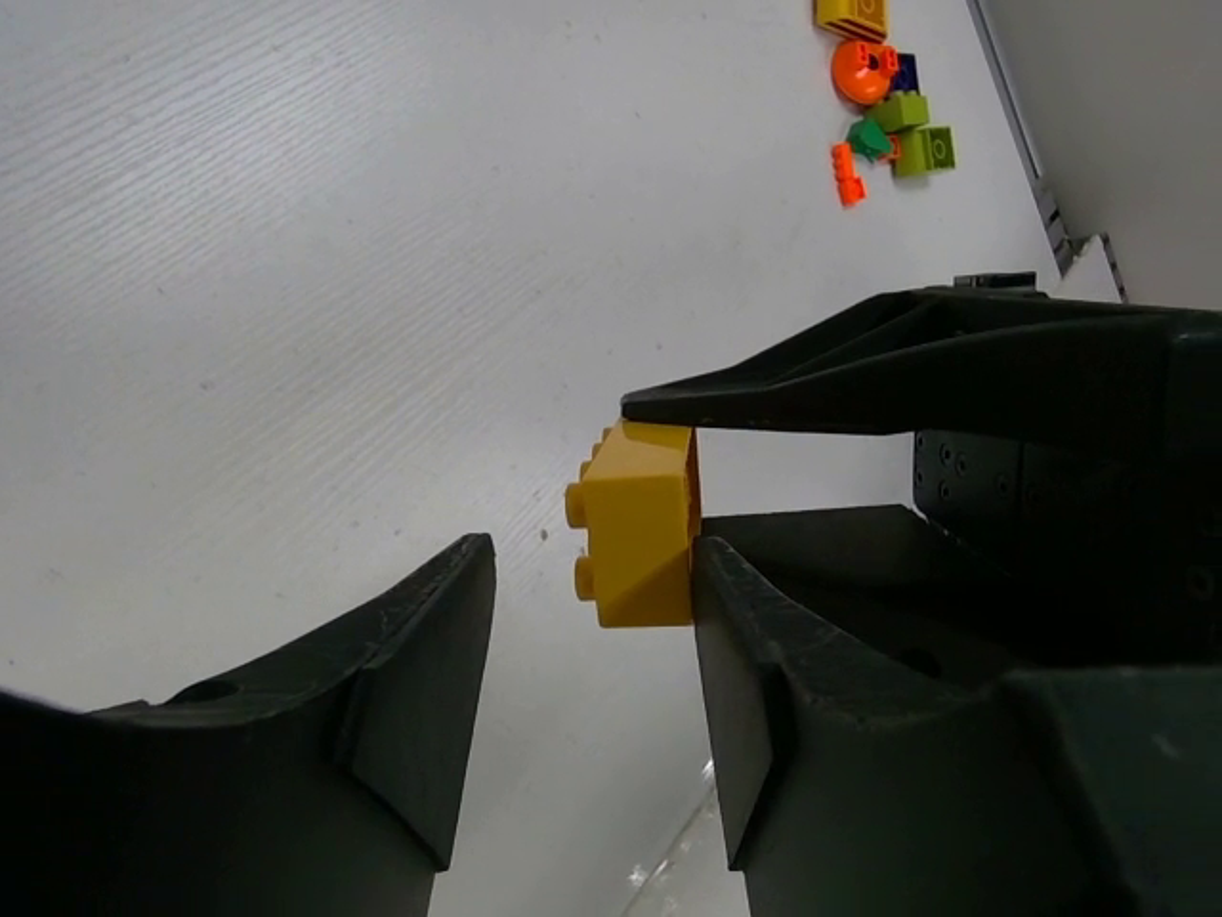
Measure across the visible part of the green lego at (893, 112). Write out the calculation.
Real span ≈ 4.1 cm
Edge pixels: (869, 118), (929, 105)
Span in the image = √((929 - 869)² + (118 - 105)²) = 61 px
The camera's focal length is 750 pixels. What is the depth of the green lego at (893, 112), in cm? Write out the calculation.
Depth = focal length · real span / span in the image = 750 · 4.1 / 61 = 50.4 cm
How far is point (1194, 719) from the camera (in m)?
0.033
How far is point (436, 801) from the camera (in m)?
0.104
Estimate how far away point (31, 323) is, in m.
0.270
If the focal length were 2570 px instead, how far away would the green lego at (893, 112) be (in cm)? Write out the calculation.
Depth = focal length · real span / span in the image = 2570 · 4.1 / 61 = 172.7 cm
